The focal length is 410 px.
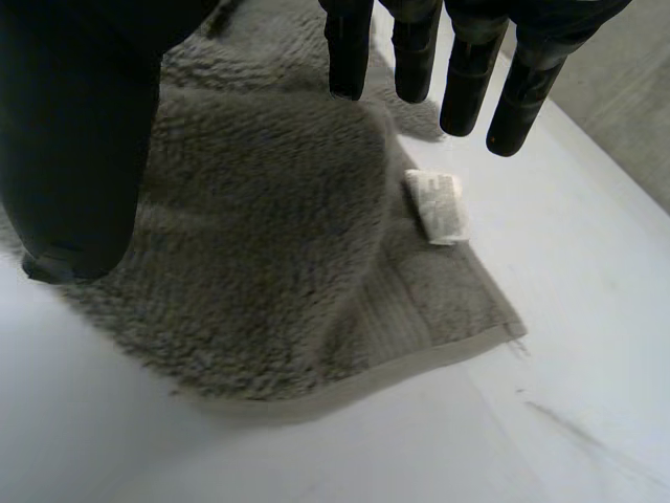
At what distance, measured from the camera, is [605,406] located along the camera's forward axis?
0.205 m

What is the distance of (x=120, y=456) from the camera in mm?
98

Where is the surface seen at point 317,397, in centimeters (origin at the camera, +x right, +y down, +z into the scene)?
(-0.4, 4.8, 13.3)

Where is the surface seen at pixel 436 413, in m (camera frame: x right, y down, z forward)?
(0.039, 0.061, 0.152)

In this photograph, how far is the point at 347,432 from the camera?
130mm

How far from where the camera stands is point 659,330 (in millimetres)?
288

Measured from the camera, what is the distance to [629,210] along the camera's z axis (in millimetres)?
446

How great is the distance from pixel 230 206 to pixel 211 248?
0.017 meters

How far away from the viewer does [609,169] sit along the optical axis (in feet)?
1.724

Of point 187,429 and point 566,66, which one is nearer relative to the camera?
point 187,429

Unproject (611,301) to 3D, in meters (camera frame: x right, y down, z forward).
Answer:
(0.193, 0.037, 0.281)

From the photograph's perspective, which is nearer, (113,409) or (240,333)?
(113,409)

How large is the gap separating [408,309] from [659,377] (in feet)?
0.614

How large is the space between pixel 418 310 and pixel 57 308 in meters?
0.132

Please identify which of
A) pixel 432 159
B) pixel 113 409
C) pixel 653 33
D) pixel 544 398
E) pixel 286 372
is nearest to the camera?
pixel 113 409

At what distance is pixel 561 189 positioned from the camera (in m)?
0.370

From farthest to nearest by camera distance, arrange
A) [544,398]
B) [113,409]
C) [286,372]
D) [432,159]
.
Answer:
1. [432,159]
2. [544,398]
3. [286,372]
4. [113,409]

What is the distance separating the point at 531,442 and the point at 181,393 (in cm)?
13.8

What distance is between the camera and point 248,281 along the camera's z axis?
5.68 inches

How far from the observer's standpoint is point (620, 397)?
215 mm

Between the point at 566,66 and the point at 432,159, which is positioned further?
the point at 566,66

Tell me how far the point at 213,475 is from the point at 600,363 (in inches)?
8.50

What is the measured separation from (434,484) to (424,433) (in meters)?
0.016
